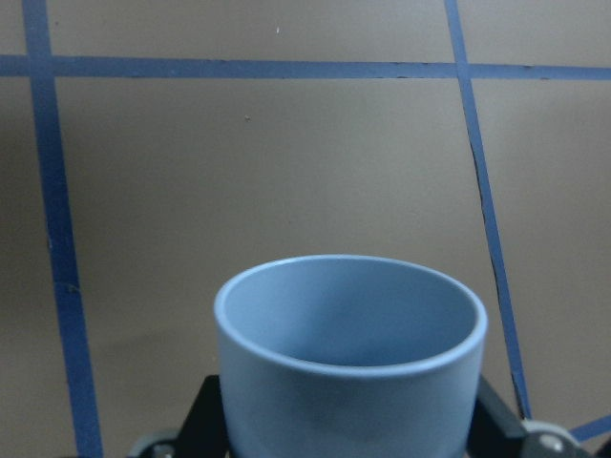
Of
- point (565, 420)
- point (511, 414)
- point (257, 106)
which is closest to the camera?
point (511, 414)

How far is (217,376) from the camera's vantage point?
149mm

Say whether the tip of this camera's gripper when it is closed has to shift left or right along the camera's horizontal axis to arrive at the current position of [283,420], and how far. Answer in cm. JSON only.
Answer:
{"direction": "left", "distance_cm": 1.8}

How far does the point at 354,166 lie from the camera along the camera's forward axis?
9.85 inches

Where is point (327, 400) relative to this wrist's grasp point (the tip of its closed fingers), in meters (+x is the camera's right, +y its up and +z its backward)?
(-0.007, 0.019, 0.058)

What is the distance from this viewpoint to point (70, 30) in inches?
8.08

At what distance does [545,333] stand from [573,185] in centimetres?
10.6

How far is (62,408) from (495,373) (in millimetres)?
234

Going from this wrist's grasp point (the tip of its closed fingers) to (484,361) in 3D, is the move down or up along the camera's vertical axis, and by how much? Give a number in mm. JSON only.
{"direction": "down", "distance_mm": 21}

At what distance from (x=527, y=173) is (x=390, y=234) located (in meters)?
0.115

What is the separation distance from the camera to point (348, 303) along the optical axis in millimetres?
163

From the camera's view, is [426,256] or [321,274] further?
[426,256]

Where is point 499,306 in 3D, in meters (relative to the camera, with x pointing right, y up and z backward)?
(0.121, -0.048, -0.277)

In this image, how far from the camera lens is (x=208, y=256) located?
0.217 m

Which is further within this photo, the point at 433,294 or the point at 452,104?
the point at 452,104

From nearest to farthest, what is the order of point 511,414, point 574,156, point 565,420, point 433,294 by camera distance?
point 511,414
point 433,294
point 565,420
point 574,156

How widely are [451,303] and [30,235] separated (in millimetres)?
176

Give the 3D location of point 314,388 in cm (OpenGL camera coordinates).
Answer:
(0.2, -3.7, -10.2)

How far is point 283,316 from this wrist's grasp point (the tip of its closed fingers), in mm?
34

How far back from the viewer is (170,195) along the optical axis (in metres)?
0.214

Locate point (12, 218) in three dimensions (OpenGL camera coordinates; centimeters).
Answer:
(-12.6, 0.5, -18.9)

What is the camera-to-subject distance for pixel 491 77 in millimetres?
293

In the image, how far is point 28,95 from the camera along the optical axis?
19.6cm

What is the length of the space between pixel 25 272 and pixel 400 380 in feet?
0.547

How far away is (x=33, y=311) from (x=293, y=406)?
0.461 feet

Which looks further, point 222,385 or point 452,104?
point 452,104

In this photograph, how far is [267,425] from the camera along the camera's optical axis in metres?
0.111
